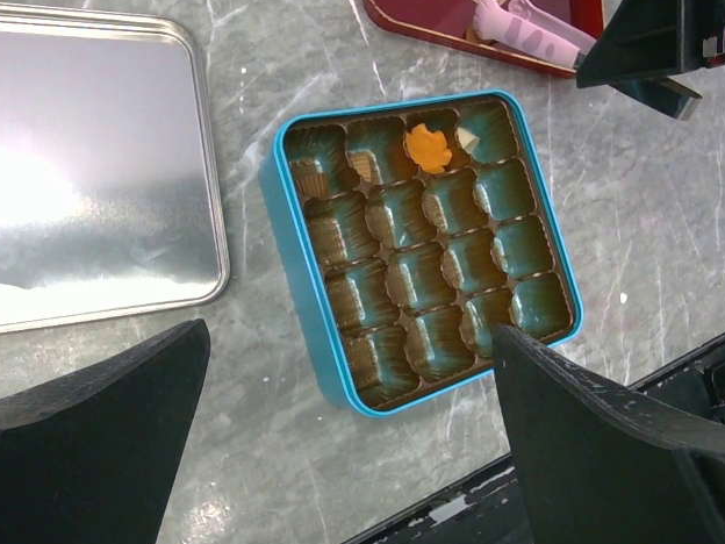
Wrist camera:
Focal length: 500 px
distance left right from fingers to the red tray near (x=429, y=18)?
A. right 5.3 centimeters
B. left 5.3 centimeters
A
To center the gripper on the teal tin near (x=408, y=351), go left or right?
A. left
B. right
B
How much further along its pointing direction must the tool tip go to reach the level of the orange flower-shaped cookie?
A. 20.8 centimeters
B. 41.1 centimeters
A
Tell me the sideways distance I'd have to cover to line up with the orange flower-shaped cookie.
A. right 4.7 centimeters
B. left 4.7 centimeters
A
gripper pushed 6 centimeters where it points... still short of the teal tin?
A. Yes
B. No
A
